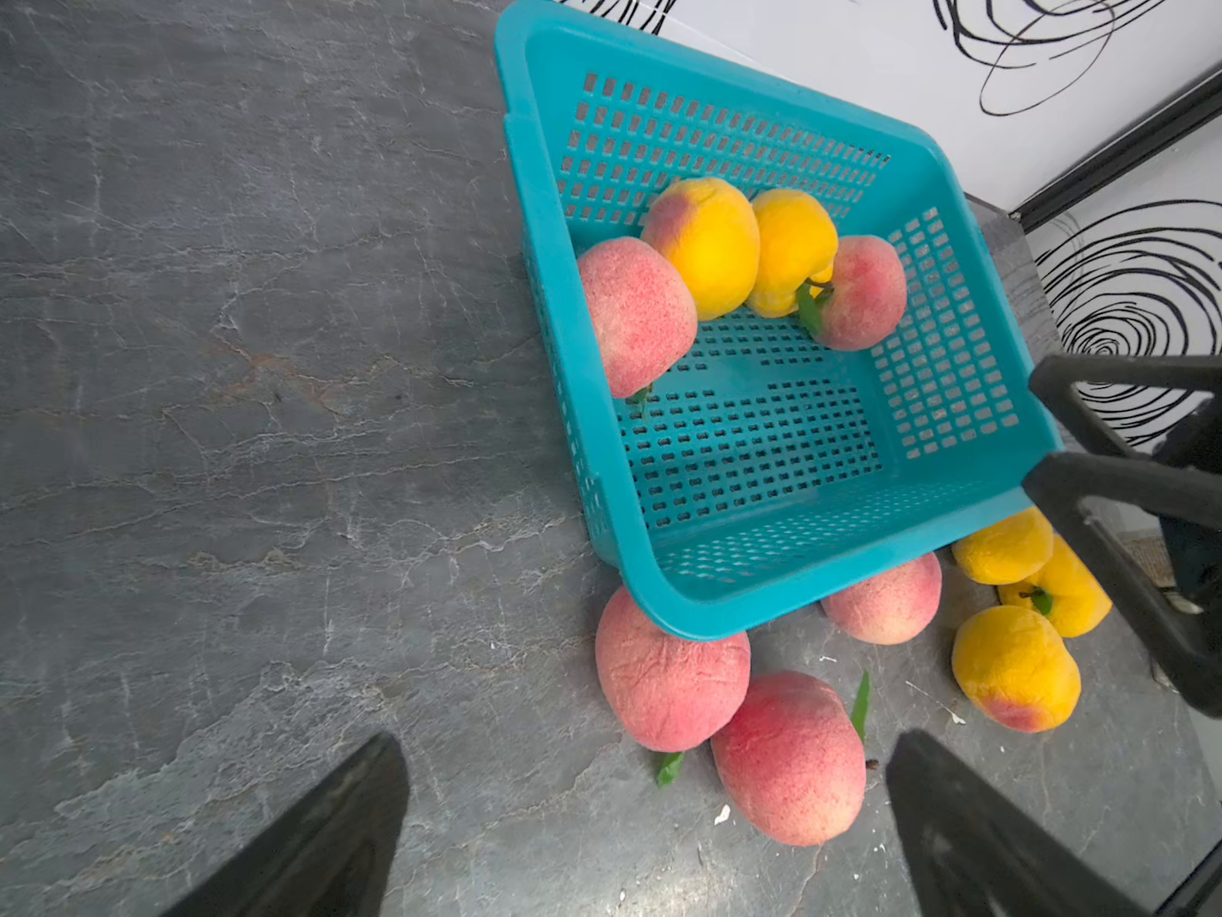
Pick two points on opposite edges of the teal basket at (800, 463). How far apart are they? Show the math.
Real span ~ 26.5 cm
Opposite edges: (662, 38), (858, 581)
Span in pixels = sqrt((858 - 662)**2 + (581 - 38)**2) = 577 px
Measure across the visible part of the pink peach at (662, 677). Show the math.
Real span ~ 6.7 cm
Opposite edges: (596, 651), (738, 707)
Span in pixels = sqrt((738 - 596)**2 + (707 - 651)**2) = 153 px
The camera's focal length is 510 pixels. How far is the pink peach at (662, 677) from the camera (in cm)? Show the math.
Depth = focal length * real span / span in pixels = 510 * 6.7 / 153 = 22.3 cm
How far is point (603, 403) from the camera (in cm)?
18.6
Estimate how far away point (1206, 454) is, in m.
0.200
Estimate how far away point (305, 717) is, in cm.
20.5
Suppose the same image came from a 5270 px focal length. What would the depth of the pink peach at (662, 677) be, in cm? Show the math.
Depth = focal length * real span / span in pixels = 5270 * 6.7 / 153 = 230.8 cm
